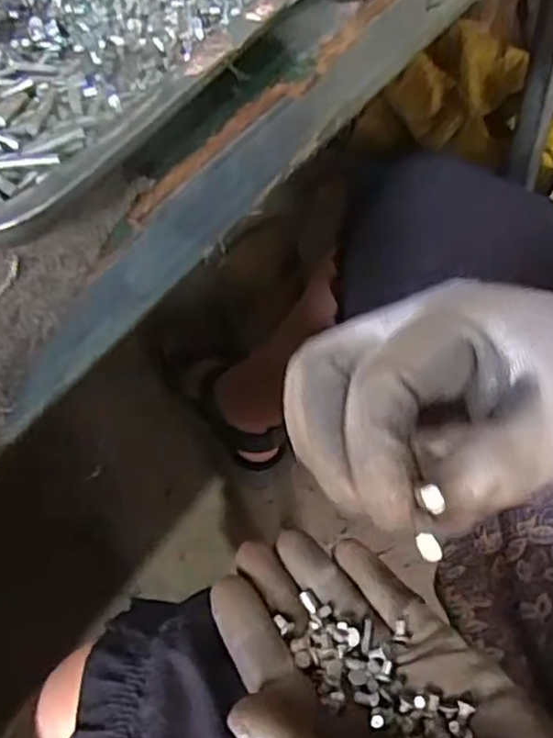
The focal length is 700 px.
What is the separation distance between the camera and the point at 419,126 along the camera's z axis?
992 millimetres

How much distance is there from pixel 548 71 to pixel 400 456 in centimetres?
74.0

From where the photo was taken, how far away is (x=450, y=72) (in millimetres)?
988

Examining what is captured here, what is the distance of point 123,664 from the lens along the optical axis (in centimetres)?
30.0

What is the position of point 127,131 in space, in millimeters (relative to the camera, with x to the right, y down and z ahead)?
(-60, -94, 305)

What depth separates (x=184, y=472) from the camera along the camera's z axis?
949mm

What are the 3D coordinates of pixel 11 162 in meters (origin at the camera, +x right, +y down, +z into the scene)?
(-0.108, -0.082, 0.307)

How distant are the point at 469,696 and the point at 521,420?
0.103m

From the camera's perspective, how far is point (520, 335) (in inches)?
8.62

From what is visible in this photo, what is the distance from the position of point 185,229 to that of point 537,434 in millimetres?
220

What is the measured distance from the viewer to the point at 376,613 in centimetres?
26.6

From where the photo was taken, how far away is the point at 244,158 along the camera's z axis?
0.378 m

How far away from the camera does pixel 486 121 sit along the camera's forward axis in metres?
1.038

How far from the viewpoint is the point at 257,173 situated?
393mm

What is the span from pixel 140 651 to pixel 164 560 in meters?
0.562

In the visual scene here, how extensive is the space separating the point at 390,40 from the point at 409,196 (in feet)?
0.314

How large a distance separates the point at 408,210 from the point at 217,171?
7.13 inches

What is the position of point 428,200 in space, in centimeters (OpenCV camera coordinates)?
(10.7, -11.2, 49.9)
